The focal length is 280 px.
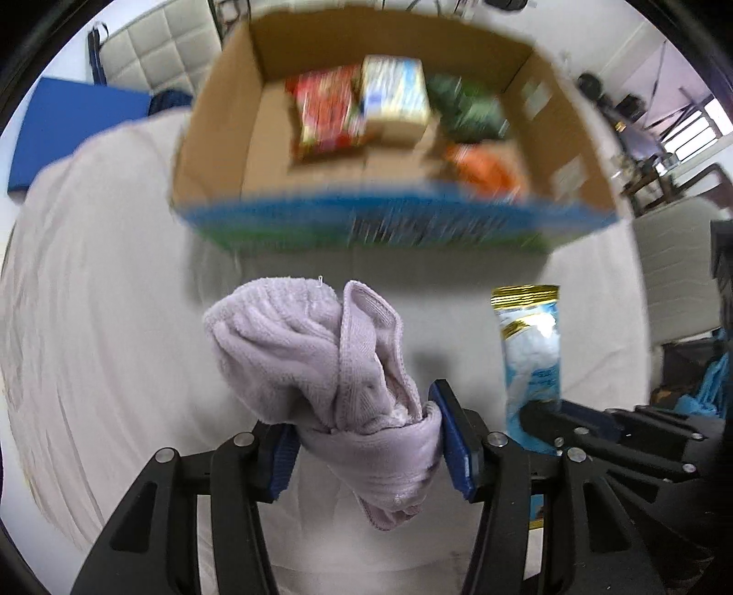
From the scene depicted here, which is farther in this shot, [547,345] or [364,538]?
[364,538]

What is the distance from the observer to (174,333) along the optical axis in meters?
0.226

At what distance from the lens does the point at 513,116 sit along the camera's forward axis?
0.829 ft

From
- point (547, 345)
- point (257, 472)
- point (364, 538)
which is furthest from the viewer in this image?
point (364, 538)

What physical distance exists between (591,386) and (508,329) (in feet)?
0.678

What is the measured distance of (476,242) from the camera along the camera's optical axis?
9.32 inches

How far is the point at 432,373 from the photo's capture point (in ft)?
0.765

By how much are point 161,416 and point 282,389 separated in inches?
9.53

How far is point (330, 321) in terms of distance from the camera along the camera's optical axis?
0.083 metres

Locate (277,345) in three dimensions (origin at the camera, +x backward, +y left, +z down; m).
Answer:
(-0.075, 0.025, 0.009)

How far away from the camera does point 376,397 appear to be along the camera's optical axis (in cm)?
8.1

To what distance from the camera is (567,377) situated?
0.764 ft

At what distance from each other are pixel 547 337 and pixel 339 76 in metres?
0.350

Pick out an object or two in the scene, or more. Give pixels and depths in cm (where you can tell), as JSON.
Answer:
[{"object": "green packet", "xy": [472, 110], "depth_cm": 25.1}, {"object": "white cloth", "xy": [92, 293]}, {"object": "red packet", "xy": [325, 110]}, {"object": "orange packet", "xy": [486, 170]}, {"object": "pale box", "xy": [394, 92], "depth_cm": 23.4}, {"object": "blue mat", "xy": [73, 133]}]

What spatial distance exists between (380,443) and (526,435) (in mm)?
110

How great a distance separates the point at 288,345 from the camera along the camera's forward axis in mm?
75

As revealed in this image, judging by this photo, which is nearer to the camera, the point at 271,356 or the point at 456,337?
the point at 271,356

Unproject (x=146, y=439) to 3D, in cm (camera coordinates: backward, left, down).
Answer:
(-20.7, 23.4, 13.4)
